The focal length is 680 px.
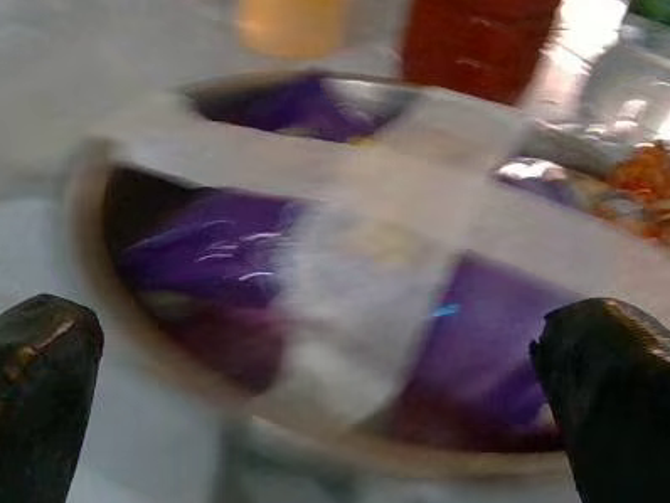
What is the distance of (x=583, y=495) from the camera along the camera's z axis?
9.1 cm

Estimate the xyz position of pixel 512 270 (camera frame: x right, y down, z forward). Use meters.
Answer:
(0.037, 0.004, 0.149)

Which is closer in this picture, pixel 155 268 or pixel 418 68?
pixel 155 268

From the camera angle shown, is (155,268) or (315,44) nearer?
(155,268)

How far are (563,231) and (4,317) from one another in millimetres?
125

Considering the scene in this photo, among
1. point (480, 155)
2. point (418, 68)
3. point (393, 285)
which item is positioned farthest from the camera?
point (418, 68)

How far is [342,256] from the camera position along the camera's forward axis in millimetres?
144

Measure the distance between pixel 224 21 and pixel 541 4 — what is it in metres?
0.179

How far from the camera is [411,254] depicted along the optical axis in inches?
5.71

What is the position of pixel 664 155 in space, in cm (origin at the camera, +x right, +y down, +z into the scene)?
(9.7, -2.8, 21.6)

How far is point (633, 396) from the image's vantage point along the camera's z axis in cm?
8.0

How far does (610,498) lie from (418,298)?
61 millimetres

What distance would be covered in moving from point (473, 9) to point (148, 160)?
175mm

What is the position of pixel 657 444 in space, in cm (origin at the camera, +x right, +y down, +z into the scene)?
(3.4, 2.1, 7.6)

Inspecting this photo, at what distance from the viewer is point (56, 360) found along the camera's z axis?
0.076 meters

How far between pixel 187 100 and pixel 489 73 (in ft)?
0.490

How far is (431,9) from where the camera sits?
301 millimetres

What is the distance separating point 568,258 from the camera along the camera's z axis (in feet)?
0.522

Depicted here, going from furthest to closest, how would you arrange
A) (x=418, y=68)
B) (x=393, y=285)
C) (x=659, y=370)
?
(x=418, y=68) > (x=393, y=285) > (x=659, y=370)

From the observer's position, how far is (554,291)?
0.148 meters

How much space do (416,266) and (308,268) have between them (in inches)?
0.87

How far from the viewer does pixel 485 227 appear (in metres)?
0.157

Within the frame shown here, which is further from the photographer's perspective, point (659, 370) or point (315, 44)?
point (315, 44)
